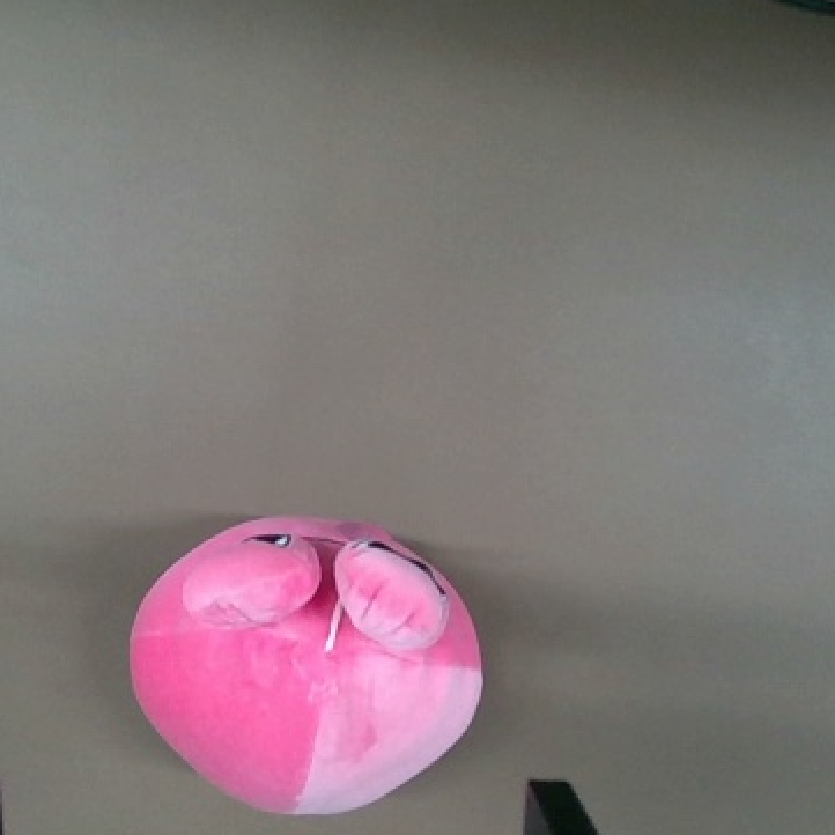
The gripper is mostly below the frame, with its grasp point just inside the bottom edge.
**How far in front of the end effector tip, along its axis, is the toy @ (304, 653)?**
242 mm

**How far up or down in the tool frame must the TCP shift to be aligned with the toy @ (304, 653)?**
down by 49 mm

